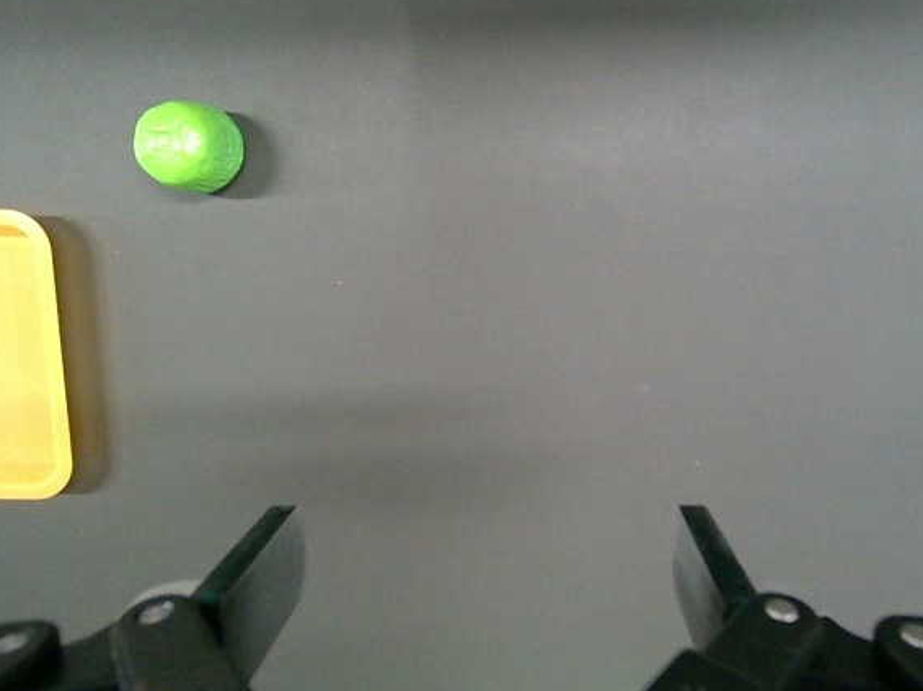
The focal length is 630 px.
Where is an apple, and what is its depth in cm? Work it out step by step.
Position in the image: (188, 147)
Opposite edges: (189, 101), (189, 189)
Span in the image = 189 - 101 = 88 px
True span ≈ 7.0 cm
Distance from the camera = focal length × true span / span in the image = 630 × 7.0 / 88 = 50.1 cm
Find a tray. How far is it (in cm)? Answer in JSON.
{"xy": [25, 351], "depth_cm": 58.8}
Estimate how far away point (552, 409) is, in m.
0.579
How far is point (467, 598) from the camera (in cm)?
60.8
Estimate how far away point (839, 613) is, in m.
0.598
